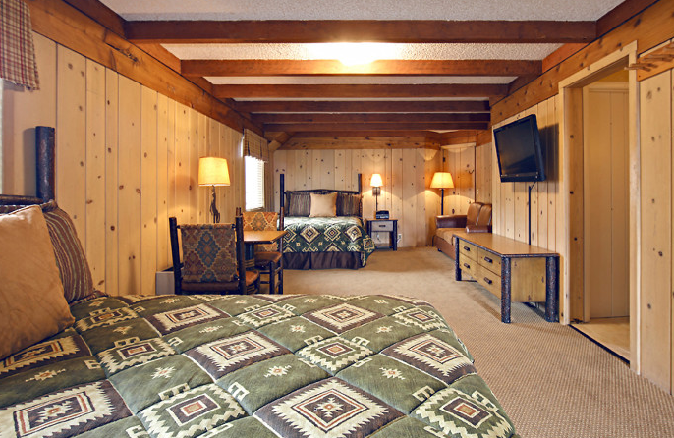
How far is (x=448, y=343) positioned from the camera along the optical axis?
3.78 feet

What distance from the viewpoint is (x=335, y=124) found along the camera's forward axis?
20.8 ft

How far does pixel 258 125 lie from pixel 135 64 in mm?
3447

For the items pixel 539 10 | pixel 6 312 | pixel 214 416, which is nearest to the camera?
pixel 214 416

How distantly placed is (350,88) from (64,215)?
332 cm

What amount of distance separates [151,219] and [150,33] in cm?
137

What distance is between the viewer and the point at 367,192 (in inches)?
305

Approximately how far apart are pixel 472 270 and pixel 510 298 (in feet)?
3.06

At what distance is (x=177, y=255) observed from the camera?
8.63 ft

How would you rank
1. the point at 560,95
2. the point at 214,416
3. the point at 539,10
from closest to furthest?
1. the point at 214,416
2. the point at 539,10
3. the point at 560,95

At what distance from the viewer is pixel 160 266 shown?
3064mm

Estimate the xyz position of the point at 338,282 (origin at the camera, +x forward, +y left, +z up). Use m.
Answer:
(4.67, -0.01, -0.79)

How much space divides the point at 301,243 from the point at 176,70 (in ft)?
9.57

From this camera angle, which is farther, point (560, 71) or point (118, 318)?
point (560, 71)

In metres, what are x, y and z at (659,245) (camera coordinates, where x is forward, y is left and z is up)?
(2.22, -1.82, -0.15)

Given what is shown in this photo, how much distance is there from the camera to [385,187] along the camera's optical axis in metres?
7.74

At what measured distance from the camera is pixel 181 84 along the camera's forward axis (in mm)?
3383

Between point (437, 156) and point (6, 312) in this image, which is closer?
point (6, 312)

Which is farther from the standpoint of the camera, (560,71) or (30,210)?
(560,71)

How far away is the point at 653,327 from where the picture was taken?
2259 millimetres

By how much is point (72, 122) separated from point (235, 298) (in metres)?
1.46

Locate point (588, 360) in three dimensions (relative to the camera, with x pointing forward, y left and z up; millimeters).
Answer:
(2544, -1637, -930)

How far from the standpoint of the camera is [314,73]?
3.36 meters
